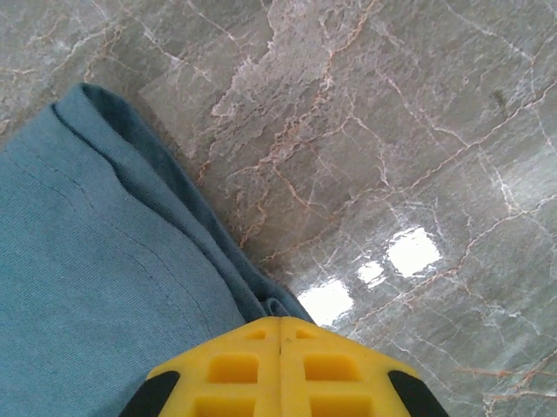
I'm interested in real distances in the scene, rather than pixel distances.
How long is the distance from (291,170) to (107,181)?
0.181 feet

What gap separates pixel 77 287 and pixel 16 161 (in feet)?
0.135

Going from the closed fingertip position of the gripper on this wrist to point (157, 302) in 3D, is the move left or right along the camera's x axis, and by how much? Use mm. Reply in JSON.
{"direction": "left", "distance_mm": 39}

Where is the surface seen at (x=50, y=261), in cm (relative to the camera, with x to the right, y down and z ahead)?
(-7.0, 1.7, 10.3)

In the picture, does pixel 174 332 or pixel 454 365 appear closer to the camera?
pixel 174 332

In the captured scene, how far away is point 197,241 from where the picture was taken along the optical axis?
0.105 m

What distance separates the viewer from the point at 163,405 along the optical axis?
5.4cm

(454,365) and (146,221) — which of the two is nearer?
(146,221)

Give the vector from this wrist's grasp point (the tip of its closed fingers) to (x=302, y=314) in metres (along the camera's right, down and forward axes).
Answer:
(0.007, 0.004, 0.027)

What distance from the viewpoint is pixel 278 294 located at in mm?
117

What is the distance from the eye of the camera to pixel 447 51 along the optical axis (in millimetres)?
102

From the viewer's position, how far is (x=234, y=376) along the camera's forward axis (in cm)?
7.2

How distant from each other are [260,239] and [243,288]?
1.8 cm

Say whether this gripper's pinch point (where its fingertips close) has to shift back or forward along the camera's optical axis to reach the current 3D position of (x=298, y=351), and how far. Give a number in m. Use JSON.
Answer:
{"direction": "back", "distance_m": 0.023}

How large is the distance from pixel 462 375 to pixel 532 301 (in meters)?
0.039

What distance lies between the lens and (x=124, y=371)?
0.113m

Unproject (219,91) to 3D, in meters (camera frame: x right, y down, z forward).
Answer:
(-0.019, -0.035, 0.104)

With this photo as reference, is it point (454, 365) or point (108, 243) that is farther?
point (454, 365)

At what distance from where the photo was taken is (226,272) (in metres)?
0.107

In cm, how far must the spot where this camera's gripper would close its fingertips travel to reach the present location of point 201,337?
2.8

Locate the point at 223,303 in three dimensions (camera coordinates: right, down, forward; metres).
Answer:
(-0.018, 0.030, 0.105)

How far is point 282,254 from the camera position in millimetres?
118

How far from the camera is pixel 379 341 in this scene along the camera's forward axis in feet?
0.416

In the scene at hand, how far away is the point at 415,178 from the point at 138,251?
0.295 feet

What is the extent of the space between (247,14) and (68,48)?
55 mm
